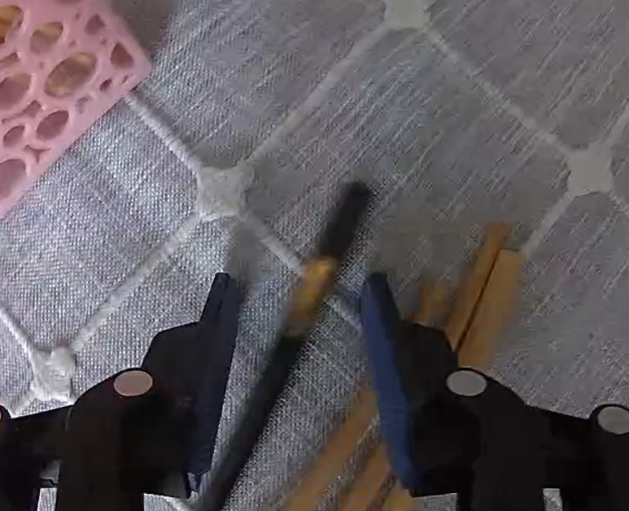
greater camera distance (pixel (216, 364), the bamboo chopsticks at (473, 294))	bamboo chopsticks at (473, 294)
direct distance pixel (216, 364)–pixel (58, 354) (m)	0.063
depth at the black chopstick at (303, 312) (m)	0.126
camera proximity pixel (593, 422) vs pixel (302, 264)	pixel (593, 422)
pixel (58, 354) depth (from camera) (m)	0.125
